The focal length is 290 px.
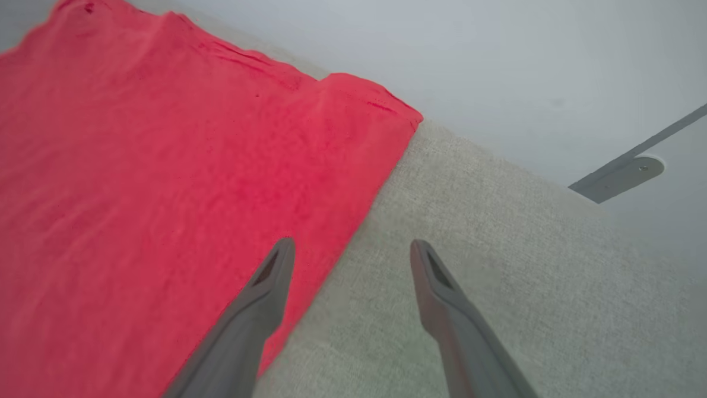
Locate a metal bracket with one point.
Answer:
[622,176]

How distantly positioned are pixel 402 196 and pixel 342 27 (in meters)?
0.240

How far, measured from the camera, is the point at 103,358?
162 millimetres

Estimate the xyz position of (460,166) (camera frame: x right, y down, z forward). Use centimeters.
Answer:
(8.6, -2.6, 23.8)

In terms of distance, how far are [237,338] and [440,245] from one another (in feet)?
0.561

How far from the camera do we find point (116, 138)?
211 millimetres

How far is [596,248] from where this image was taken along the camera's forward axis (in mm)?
224

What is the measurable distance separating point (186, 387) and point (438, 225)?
19.0 centimetres

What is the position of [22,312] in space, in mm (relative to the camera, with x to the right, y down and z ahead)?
(-200, 69, 164)

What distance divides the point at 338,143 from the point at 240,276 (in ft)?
0.408

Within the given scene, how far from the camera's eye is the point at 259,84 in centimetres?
25.8

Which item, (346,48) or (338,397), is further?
(346,48)

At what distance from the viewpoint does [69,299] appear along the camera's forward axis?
0.172 m

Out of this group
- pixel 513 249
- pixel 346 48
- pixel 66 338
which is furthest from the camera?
pixel 346 48

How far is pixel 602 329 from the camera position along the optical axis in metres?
0.203

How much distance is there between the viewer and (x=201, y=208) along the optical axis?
0.203 metres

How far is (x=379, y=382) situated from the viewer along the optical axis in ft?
0.586

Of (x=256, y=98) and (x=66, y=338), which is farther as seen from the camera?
(x=256, y=98)
